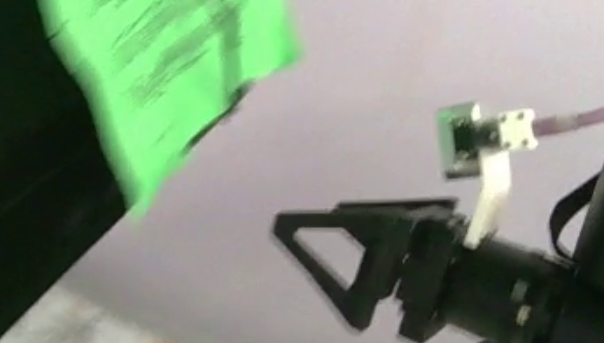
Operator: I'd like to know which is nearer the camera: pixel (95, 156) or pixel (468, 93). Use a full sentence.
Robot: Of pixel (95, 156) and pixel (468, 93), the camera is closer to pixel (95, 156).
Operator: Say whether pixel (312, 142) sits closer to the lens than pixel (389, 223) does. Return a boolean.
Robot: False
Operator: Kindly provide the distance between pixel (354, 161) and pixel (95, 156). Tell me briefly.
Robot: The distance of pixel (354, 161) from pixel (95, 156) is about 47.8 centimeters.
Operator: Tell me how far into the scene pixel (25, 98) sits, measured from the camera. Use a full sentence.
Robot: From the viewpoint of this photo, pixel (25, 98) is 27.0 centimeters away.
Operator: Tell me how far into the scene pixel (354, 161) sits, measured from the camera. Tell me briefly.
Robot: The depth at pixel (354, 161) is 76.4 centimeters.
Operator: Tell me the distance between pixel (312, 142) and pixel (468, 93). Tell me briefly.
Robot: Straight-line distance, pixel (312, 142) to pixel (468, 93): 16.2 centimeters.
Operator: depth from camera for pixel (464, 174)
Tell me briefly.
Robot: The camera is separated from pixel (464, 174) by 42.6 centimeters.
